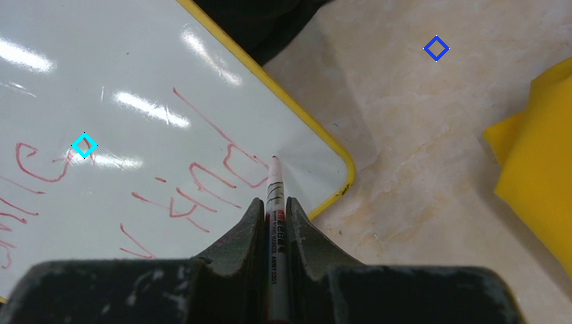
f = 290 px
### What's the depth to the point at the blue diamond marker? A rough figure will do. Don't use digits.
two hundred forty-seven millimetres

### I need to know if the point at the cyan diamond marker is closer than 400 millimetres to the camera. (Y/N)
Y

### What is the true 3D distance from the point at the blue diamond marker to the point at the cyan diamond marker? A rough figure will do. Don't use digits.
two hundred eighty-nine millimetres

